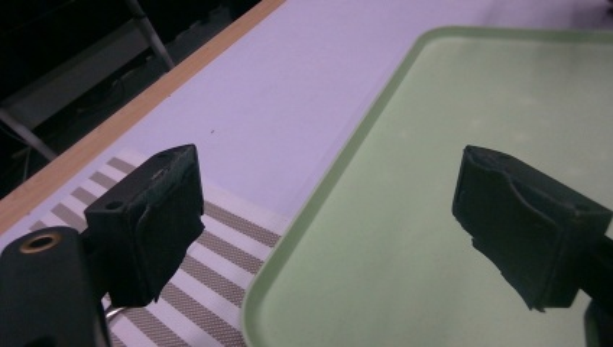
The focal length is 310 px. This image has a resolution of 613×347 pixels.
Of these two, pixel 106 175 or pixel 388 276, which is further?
pixel 106 175

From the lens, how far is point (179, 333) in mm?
198

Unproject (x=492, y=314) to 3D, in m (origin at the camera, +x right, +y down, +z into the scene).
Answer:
(0.100, 0.076, 0.166)

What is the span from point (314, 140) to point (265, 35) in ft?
0.871

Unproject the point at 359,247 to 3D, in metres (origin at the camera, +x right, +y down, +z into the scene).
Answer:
(0.036, 0.050, 0.207)

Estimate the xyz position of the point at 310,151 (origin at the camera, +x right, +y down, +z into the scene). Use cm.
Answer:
(0.5, -2.0, 28.4)

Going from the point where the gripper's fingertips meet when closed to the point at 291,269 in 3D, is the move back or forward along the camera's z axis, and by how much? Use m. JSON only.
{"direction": "forward", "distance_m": 0.094}

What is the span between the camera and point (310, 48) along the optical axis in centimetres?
41.7

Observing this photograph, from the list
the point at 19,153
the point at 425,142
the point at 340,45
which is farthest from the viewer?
the point at 19,153

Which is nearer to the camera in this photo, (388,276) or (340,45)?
(388,276)

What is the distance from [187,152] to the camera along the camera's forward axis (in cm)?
9.1

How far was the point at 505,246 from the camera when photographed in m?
0.079

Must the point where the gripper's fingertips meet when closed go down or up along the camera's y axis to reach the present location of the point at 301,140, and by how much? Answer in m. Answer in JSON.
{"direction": "up", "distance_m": 0.037}

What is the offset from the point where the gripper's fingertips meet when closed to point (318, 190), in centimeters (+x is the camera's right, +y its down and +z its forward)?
(0.0, 0.6, 12.3)

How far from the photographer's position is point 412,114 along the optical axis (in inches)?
11.10

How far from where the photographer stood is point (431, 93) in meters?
0.297

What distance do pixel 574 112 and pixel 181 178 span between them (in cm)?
29.9

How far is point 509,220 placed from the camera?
7.8 centimetres

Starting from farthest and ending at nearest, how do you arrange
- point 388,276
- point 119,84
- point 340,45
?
point 119,84
point 340,45
point 388,276

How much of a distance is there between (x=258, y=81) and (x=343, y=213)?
0.750ft

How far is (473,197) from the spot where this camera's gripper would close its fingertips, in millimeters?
44

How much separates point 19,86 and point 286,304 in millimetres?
1616

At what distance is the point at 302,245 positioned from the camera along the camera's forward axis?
0.711ft

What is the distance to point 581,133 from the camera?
0.231 meters

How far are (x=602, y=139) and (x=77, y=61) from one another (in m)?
1.757

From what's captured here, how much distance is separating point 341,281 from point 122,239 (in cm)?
15.2

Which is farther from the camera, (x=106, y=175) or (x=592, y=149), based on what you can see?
(x=106, y=175)
